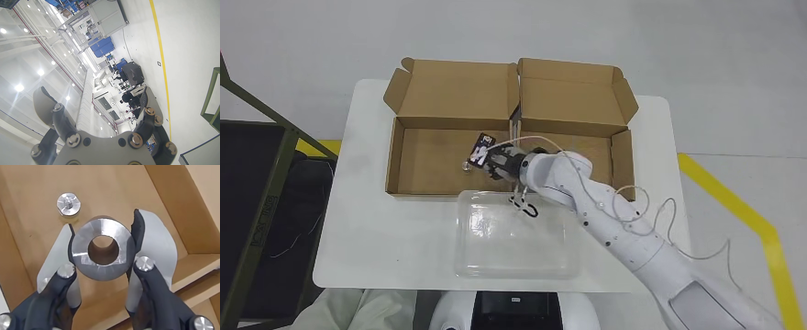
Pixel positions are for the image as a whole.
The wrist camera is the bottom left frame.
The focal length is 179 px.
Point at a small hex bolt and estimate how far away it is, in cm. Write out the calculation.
Location: (68, 204)
Opposite edges: (57, 204), (80, 204)
Size in the image = 80 − 57 = 23 px
True size ≈ 2.4 cm
Distance from the camera = focal length × true size / size in the image = 179 × 2.4 / 23 = 18.7 cm
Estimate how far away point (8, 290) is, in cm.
15.4
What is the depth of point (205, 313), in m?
0.235
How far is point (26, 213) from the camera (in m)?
0.225
